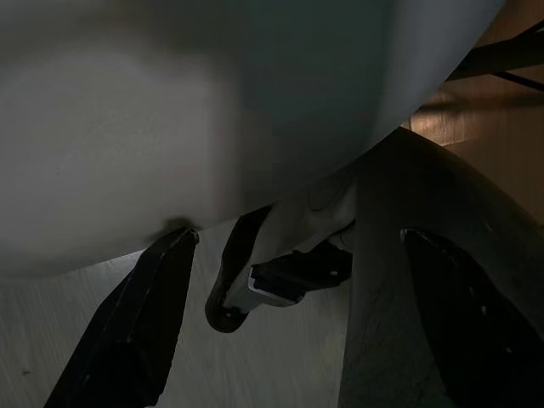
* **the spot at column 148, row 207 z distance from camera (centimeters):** 10.2
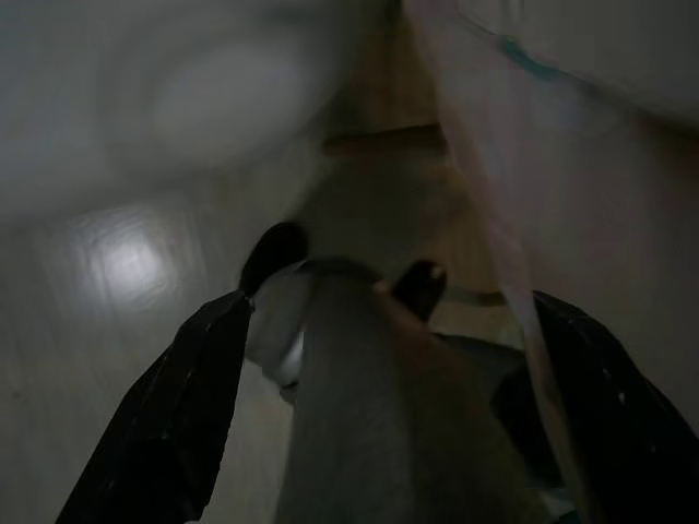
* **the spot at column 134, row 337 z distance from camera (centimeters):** 58.2
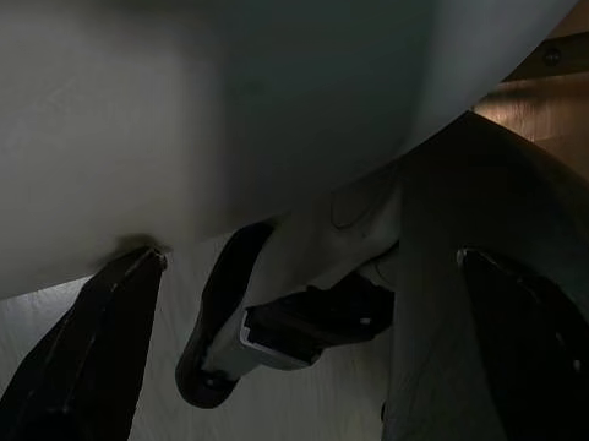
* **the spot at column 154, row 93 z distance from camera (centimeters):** 8.2
